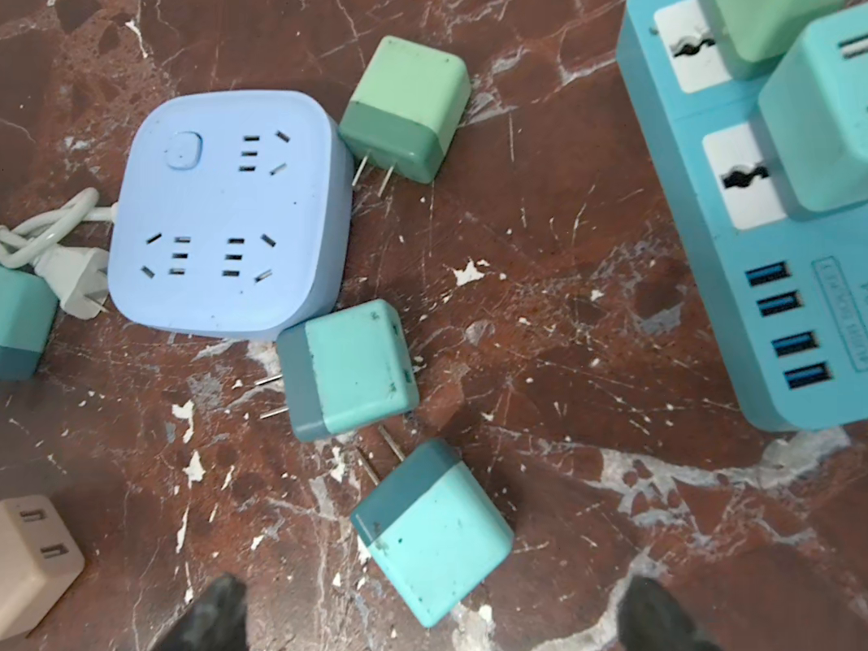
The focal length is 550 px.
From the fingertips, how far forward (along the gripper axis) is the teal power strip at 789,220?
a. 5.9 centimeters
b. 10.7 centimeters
b. 10.7 centimeters
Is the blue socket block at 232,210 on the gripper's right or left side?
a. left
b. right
a. left
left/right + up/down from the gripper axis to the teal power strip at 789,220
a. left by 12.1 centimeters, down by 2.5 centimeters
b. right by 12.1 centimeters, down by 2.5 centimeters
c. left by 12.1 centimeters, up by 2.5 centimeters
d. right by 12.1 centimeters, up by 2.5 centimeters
d. right by 12.1 centimeters, up by 2.5 centimeters
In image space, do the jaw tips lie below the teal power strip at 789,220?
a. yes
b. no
a. yes
